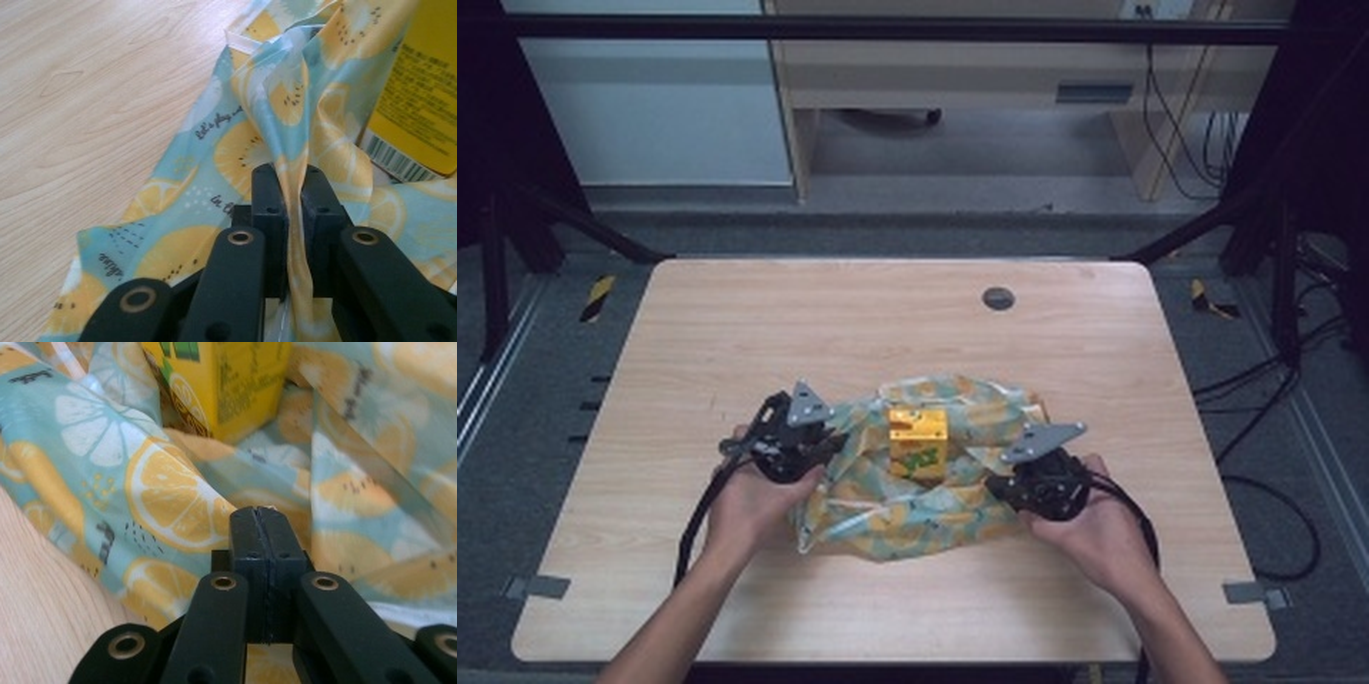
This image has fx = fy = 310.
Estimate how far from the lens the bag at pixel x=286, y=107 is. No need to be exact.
approximately 112 millimeters

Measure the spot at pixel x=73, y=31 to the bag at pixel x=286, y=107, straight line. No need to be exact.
approximately 206 millimeters

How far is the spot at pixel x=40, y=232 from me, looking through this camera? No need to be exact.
approximately 164 millimeters

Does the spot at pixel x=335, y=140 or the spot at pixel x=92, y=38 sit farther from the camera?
the spot at pixel x=92, y=38

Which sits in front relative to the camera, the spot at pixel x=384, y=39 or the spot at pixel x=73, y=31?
the spot at pixel x=384, y=39

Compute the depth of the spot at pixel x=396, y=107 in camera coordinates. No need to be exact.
approximately 116 millimeters

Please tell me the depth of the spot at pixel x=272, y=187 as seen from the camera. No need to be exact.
approximately 91 millimeters

